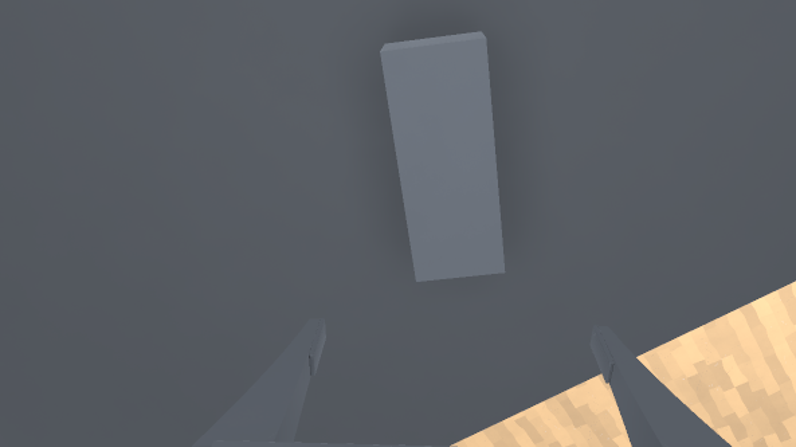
How far is the block displaced vertically from the end effector's aim, in the end effector frame? Use cm.
Answer: up by 0.3cm
Please say distance from gripper finger tip until the spot at pixel (85, 408). Use cm.
Answer: 40.0cm
Gripper aimed at the spot at pixel (259, 164), within 5cm?
Answer: no
Looking at this photo, what's the depth of the block? Use cm.
Answer: 30.7cm
Along the direction of approach, how far does the spot at pixel (259, 164) lie ahead of the tips? Use cm.
Answer: 18.9cm
